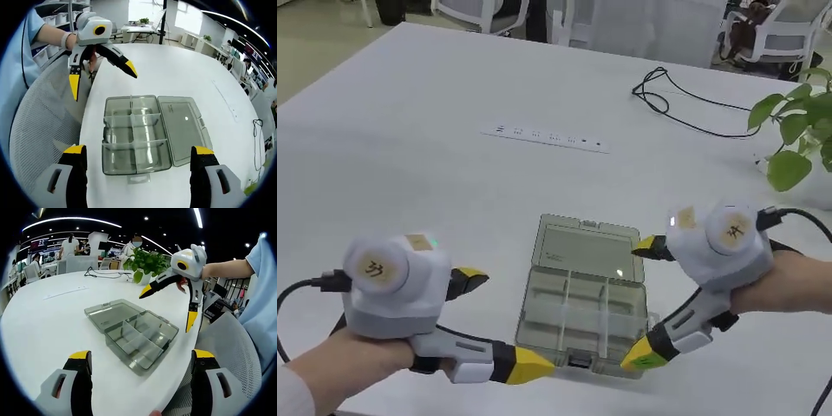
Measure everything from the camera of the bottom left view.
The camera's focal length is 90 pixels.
- The point at <106, 305> vs the point at <83, 345>: how much deeper into the scene is the first (cm)? Answer in a sentence.
- The point at <106, 305> is 11.9 cm farther back.
- Report the depth value at the point at <125, 240>. In cm, please. Tell me briefly.
- About 419.0 cm from the camera.
- From the camera, how far is the point at <132, 308> (cm)? Tell me briefly.
- Around 31.5 cm.
